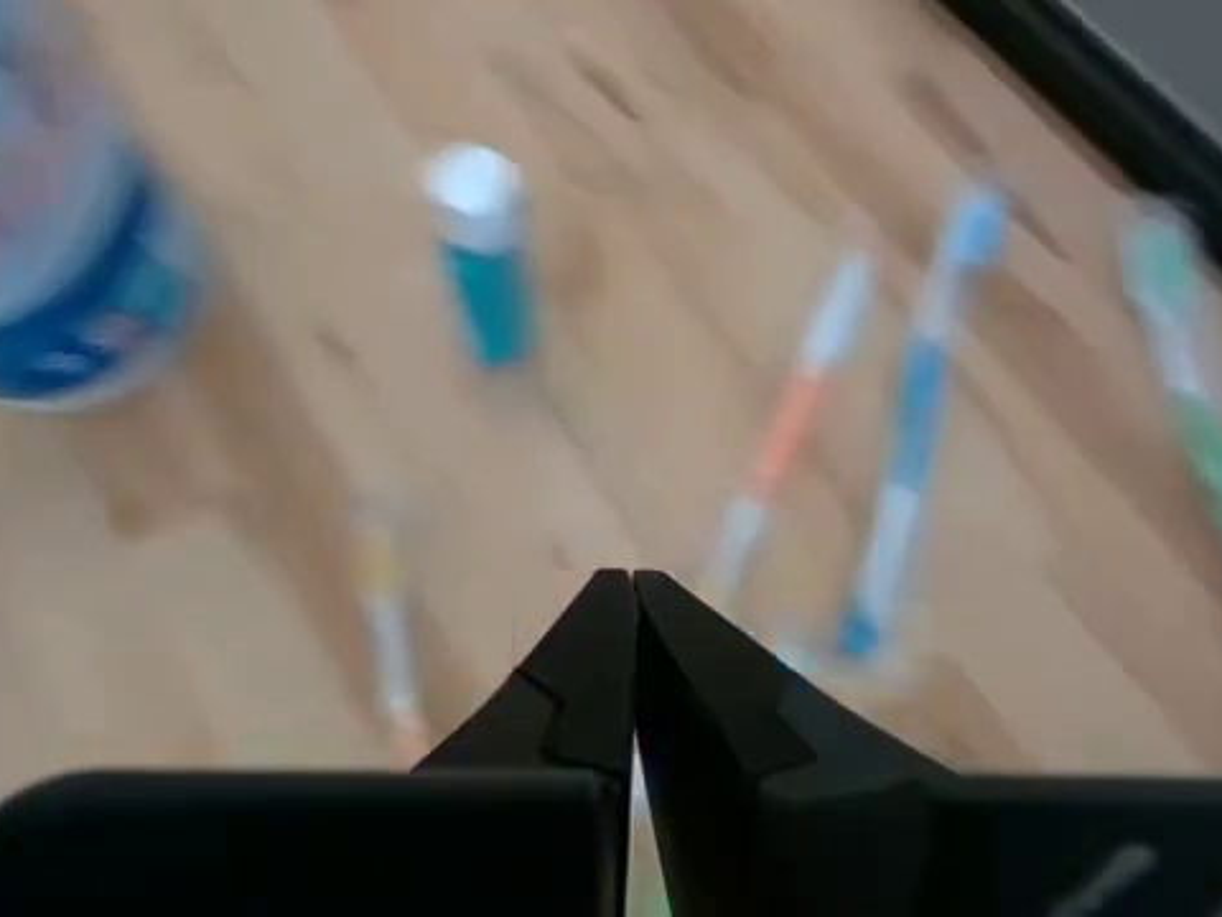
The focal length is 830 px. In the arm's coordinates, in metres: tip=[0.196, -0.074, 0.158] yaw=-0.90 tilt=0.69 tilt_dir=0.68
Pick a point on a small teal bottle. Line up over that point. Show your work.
Small teal bottle: at (477, 179)
Going straight down, the gripper lands at: (591, 690)
Offset right in the picture ≈ -0.033 m
Offset up in the picture ≈ 0.132 m
Picture right, in the arm's axes = (cos(yaw), sin(yaw)) = (cos(-0.90), sin(-0.90)) = (0.622, -0.783)
Picture up, in the arm's axes = (-sin(yaw), cos(yaw)) = (0.783, 0.622)
Move = offset right × picture right + offset up × picture up = -0.033 × (0.622, -0.783) + 0.132 × (0.783, 0.622) = (0.083, 0.108) m
New position = tip + move = (0.196, -0.074) + (0.083, 0.108) = (0.279, 0.034) m
Length of the move = √(0.083² + 0.108²) = 0.136 m
Lined up before moving (within 0.02 m)? 0.136 ≥ 0.02, so no
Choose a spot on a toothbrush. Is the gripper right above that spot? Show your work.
Toothbrush: at (1159, 240)
Going straight down, the gripper lands at: (591, 690)
Offset right in the picture ≈ 0.223 m
Offset up in the picture ≈ 0.167 m
Picture right, in the arm's axes = (cos(yaw), sin(yaw)) = (cos(-0.90), sin(-0.90)) = (0.622, -0.783)
Picture up, in the arm's axes = (-sin(yaw), cos(yaw)) = (0.783, 0.622)
Move = offset right × picture right + offset up × picture up = 0.223 × (0.622, -0.783) + 0.167 × (0.783, 0.622) = (0.269, -0.071) m
New position = tip + move = (0.196, -0.074) + (0.269, -0.071) = (0.465, -0.145) m
Length of the move = √(0.269² + (-0.071)²) = 0.278 m
Lined up (within 0.02 m)? 0.278 ≥ 0.02, so no
